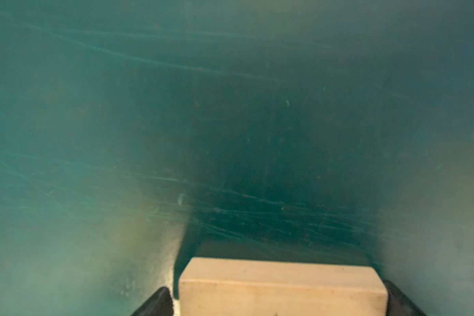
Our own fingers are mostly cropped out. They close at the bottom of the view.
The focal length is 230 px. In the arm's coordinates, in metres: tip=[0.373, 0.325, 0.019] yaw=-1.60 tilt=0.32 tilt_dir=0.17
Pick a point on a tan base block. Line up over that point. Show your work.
Tan base block: pixel (281, 304)
Spot straight below the gripper: (267, 299)
Gap right in the picture: about 0.006 m
Gap up in the picture: about 0.007 m, after correcting for the viewing angle (in raw pixels, the point is below the landing spot)
Picture right, in the arm's axes = (cos(yaw), sin(yaw)) = (cos(-1.60), sin(-1.60)) = (-0.029, -1.000)
Picture up, in the arm's axes = (-sin(yaw), cos(yaw)) = (1.000, -0.029)
Move = gap right * picture right + gap up * picture up = 0.006 * (-0.029, -1.000) + 0.007 * (1.000, -0.029) = (0.007, -0.006) m
New position = tip + move = (0.373, 0.325) + (0.007, -0.006) = (0.380, 0.319) m
Distance to move = sqrt(0.007^2 + (-0.006)^2) = 0.009 m
Lined up before the move (within 0.02 m)? 0.009 < 0.02, so yes
